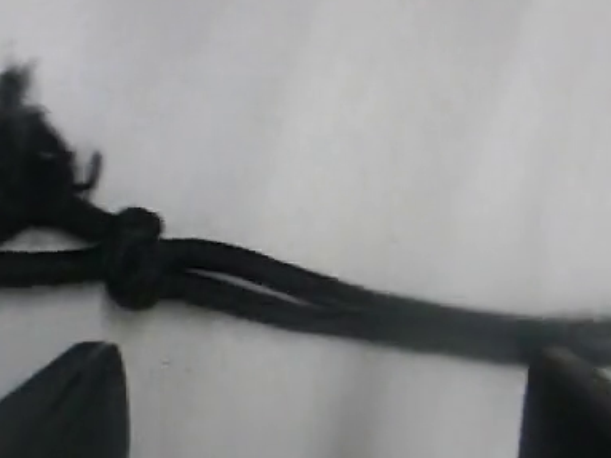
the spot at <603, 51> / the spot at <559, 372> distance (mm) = 150
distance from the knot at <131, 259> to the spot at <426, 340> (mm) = 78
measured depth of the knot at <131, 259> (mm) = 176
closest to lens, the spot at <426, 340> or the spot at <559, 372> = spot at <559, 372>
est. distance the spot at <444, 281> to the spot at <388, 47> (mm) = 64
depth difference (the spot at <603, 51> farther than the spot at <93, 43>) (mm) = 41
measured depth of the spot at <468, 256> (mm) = 211
